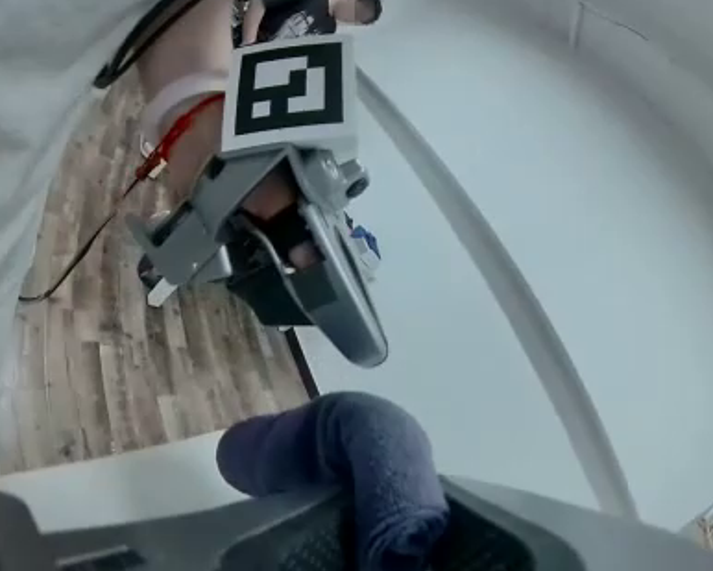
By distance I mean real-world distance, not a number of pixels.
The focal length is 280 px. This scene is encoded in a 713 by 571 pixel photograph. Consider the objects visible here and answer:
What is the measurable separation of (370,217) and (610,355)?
1.686 meters

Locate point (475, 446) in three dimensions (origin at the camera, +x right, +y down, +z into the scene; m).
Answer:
(0.644, 0.872, 1.270)

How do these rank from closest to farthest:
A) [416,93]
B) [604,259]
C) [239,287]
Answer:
[239,287]
[604,259]
[416,93]

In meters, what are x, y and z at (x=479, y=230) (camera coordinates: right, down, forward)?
(0.724, -0.352, 1.588)

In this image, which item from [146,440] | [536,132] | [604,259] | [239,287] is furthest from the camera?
[536,132]

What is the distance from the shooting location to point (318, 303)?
148 mm

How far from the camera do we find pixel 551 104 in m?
1.543

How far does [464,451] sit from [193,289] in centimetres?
174.5

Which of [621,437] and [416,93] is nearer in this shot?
[621,437]

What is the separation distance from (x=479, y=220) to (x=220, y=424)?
173.3cm

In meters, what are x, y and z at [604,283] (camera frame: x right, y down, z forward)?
(1.279, -0.064, 1.133)

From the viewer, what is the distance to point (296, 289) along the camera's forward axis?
5.72 inches

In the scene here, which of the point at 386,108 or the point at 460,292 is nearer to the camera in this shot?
the point at 460,292

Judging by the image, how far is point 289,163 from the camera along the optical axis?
13.2cm

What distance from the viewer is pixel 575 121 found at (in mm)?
1442

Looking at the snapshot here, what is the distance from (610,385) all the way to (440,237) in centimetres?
127.7

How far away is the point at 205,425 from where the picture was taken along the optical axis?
1.021m

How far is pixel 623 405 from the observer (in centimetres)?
91.8

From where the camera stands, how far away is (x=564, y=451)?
3.489 ft

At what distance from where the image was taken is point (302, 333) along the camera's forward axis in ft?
6.325

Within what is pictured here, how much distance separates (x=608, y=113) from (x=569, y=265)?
1.251m

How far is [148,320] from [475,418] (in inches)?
66.36

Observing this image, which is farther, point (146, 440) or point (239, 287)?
point (146, 440)
